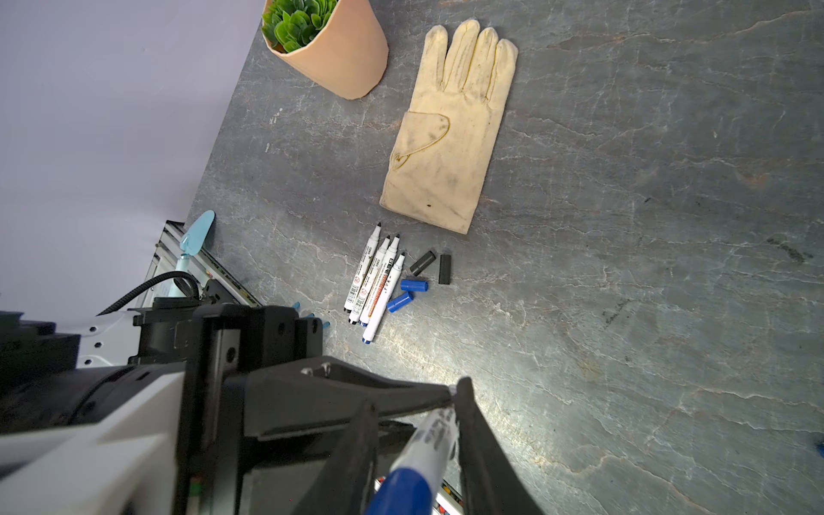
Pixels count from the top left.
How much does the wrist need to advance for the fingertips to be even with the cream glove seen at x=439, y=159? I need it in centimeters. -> 32.1 cm
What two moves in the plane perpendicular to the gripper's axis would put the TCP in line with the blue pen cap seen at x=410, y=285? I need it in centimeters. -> Left 0.4 cm / down 11.5 cm
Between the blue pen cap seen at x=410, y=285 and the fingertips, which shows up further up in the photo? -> The blue pen cap seen at x=410, y=285
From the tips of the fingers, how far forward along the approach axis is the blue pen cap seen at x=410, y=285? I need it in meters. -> 0.244 m
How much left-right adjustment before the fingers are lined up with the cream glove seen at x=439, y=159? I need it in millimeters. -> Right 34 mm
